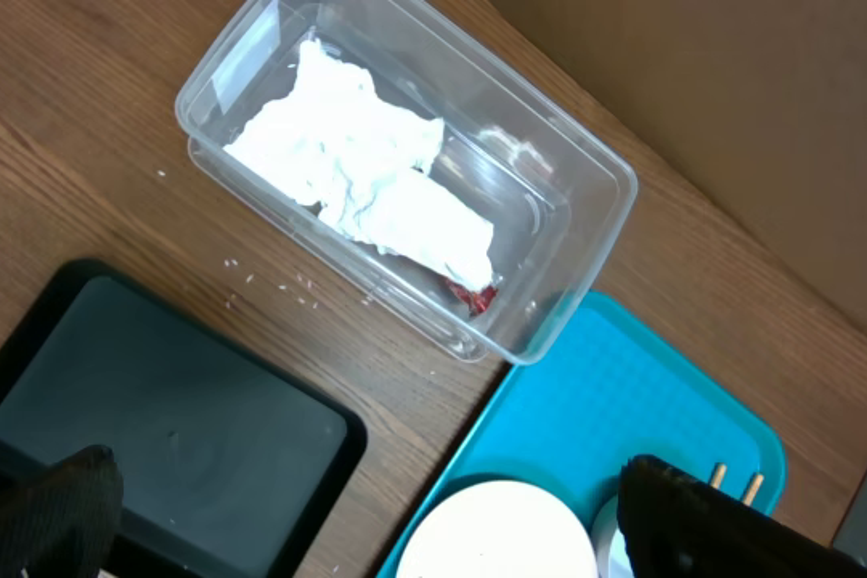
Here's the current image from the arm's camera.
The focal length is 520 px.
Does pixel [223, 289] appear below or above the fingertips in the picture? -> Pixel [223, 289] appears above the fingertips in the picture.
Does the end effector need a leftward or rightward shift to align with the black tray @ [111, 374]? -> That's left.
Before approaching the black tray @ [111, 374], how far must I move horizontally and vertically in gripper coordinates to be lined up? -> Move the gripper 21.0 centimeters to the left and 17.1 centimeters down.
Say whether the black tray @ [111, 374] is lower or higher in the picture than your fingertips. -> In the picture, the black tray @ [111, 374] appears higher than the fingertips.
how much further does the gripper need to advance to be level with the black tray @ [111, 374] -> Close to 27.2 centimeters.
